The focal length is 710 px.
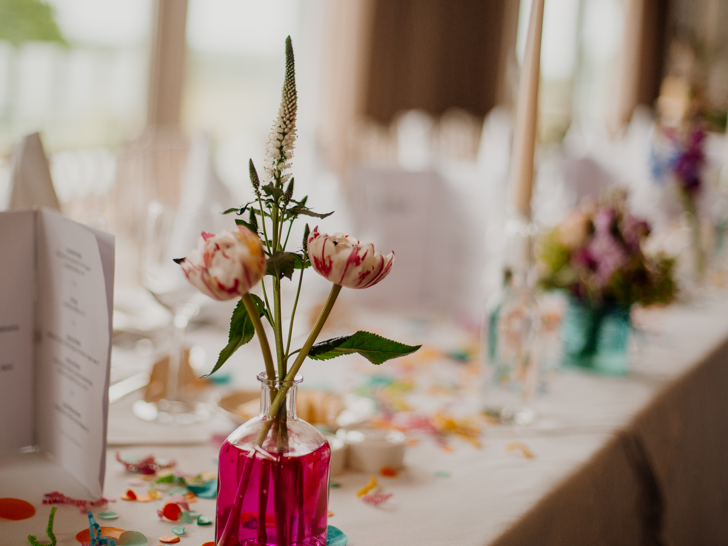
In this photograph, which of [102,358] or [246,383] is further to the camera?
[246,383]

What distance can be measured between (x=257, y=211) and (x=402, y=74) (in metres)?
4.93

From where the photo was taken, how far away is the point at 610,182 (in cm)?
290

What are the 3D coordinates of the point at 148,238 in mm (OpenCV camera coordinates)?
(-283, -46, 931)

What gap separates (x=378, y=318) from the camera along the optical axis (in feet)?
5.37

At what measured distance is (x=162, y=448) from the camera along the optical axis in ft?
2.88

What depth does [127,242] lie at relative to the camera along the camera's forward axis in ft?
6.76

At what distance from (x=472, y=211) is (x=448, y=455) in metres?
0.90

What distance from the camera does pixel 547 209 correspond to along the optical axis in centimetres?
248

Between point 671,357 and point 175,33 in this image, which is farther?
point 175,33

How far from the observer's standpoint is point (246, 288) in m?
0.51

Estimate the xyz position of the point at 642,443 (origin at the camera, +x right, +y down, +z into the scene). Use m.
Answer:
(0.41, 0.25, 1.07)

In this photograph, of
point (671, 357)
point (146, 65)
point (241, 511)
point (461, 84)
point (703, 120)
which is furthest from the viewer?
point (461, 84)

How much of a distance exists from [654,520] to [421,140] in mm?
2813

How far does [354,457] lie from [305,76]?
4269mm

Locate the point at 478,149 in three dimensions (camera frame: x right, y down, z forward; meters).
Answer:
(0.76, -0.82, 4.75)

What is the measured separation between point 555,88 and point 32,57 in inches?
209

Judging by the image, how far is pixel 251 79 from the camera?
4628 millimetres

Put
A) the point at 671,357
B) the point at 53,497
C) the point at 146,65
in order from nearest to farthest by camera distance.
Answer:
the point at 53,497
the point at 671,357
the point at 146,65

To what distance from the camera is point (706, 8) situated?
766 centimetres

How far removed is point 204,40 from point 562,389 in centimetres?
361

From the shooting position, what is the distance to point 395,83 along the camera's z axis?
5.28m

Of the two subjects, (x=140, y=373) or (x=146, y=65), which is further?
(x=146, y=65)
